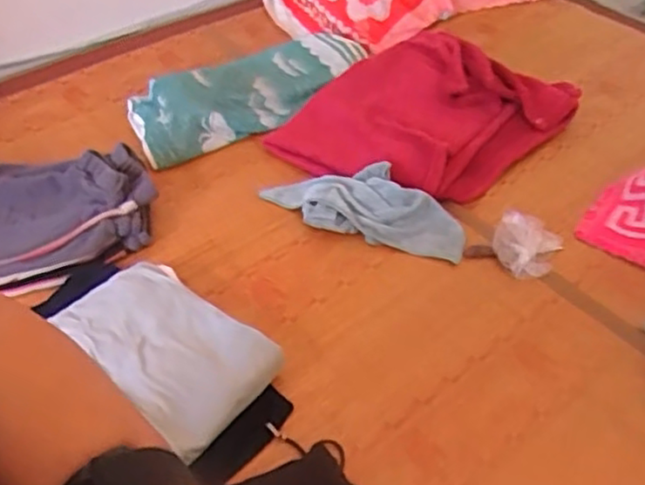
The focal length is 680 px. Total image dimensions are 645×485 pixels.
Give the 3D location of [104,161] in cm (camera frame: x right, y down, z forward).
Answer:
(-31.5, -11.6, 97.6)

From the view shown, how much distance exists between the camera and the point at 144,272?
2.859 feet

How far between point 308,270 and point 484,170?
0.335m

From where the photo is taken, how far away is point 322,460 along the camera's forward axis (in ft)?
2.451

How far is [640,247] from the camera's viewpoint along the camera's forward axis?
95.7 cm

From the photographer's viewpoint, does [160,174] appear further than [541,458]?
Yes

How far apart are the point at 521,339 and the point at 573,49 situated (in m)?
0.737

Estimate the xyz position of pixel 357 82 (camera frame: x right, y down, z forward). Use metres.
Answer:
(0.064, -0.288, 1.218)

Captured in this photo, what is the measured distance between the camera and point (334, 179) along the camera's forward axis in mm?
1024

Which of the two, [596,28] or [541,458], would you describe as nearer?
[541,458]

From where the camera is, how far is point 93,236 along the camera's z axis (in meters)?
0.940

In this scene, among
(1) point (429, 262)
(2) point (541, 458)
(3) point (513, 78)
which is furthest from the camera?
(3) point (513, 78)

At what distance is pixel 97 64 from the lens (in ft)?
4.231

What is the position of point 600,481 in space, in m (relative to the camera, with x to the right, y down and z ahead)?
(0.300, 0.258, 0.731)

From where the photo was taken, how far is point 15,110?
121.0cm

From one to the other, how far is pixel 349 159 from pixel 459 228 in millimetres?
216

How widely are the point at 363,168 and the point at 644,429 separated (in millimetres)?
509

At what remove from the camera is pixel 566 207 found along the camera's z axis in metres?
1.041

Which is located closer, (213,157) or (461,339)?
(461,339)

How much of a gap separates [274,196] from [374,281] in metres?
0.220

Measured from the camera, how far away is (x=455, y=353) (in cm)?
85.2

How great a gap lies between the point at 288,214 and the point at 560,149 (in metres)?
0.469

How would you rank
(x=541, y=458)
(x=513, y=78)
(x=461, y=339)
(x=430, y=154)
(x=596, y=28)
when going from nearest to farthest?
(x=541, y=458) < (x=461, y=339) < (x=430, y=154) < (x=513, y=78) < (x=596, y=28)
